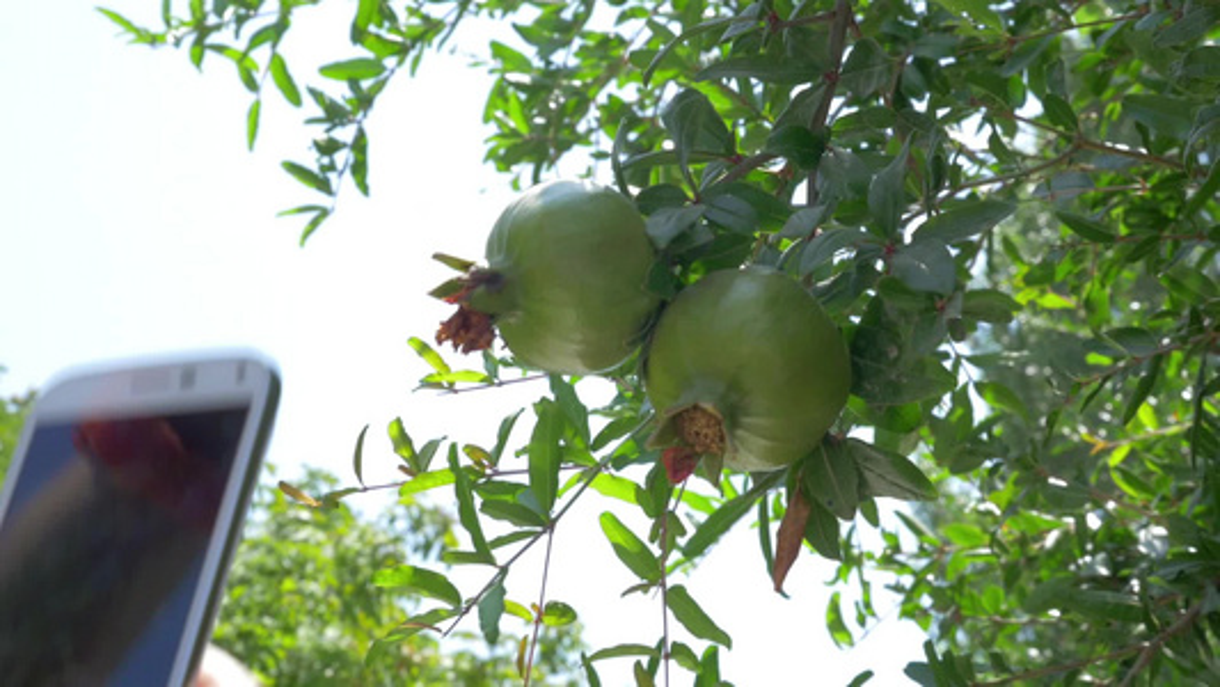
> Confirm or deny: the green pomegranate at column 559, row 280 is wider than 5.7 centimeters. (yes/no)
yes
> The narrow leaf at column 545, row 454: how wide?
Roughly 1.4 centimeters.
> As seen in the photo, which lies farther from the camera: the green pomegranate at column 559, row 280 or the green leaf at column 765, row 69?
I'd go with the green leaf.
